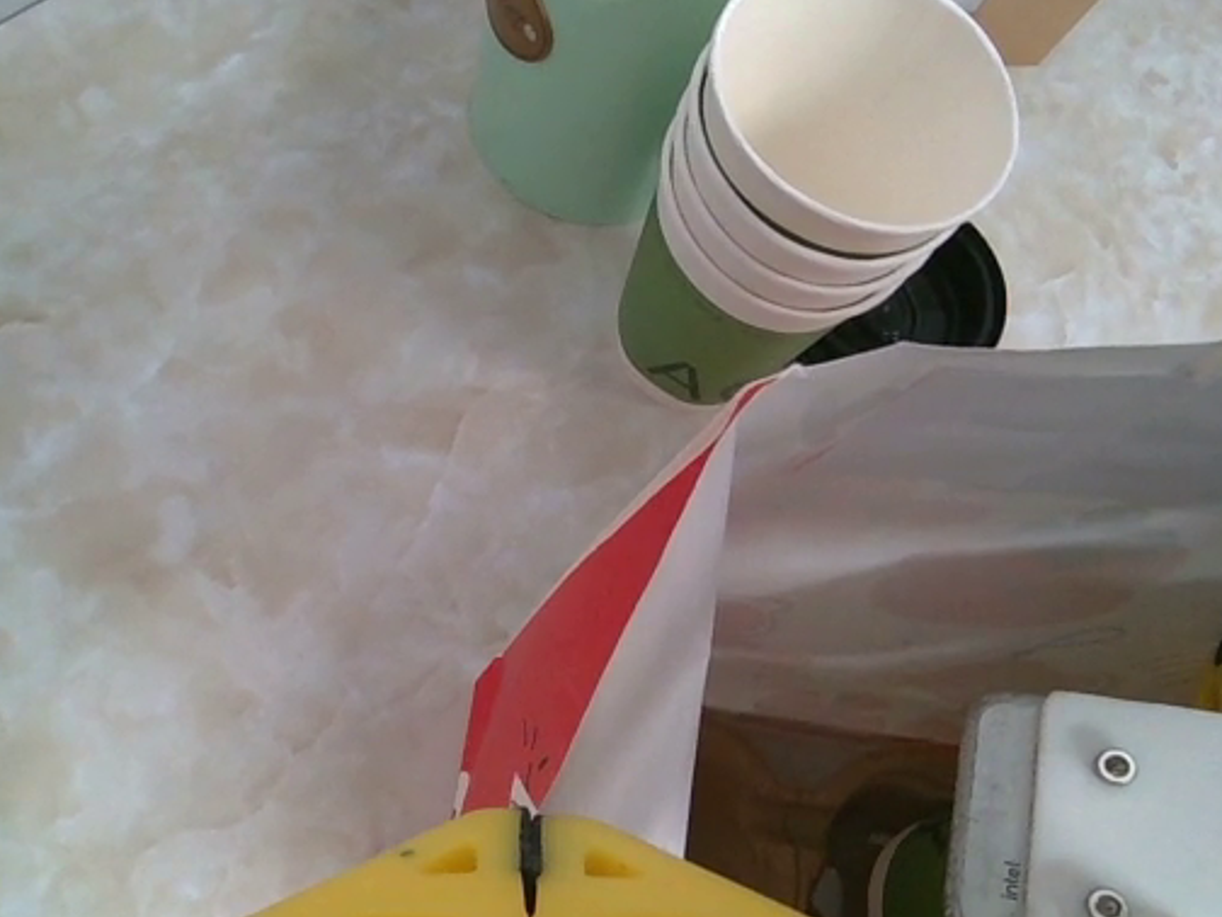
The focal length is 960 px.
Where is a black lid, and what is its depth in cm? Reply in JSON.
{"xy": [946, 304], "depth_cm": 40.0}
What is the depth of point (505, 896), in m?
0.07
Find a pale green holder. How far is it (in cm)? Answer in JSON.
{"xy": [570, 122], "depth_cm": 35.5}
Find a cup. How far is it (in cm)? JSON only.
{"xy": [861, 122], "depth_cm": 29.9}
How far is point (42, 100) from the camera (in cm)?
38.7
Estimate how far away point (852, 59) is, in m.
0.28
